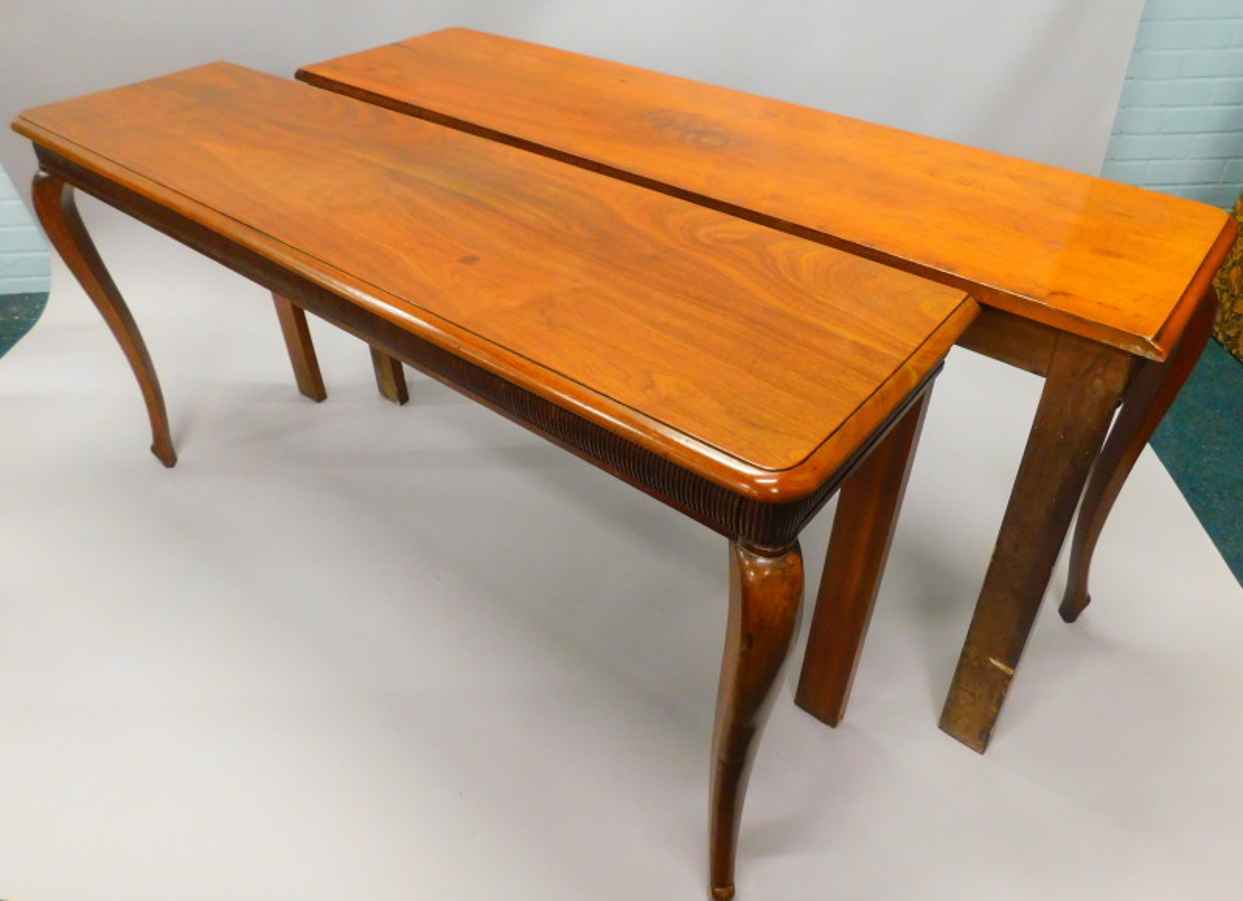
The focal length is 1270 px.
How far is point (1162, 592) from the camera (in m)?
2.456
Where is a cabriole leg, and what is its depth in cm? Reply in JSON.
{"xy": [1130, 446], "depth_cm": 206.4}
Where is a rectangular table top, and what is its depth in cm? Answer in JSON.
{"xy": [535, 266], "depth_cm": 180.7}
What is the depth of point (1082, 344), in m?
1.683
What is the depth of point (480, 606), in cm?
247.5
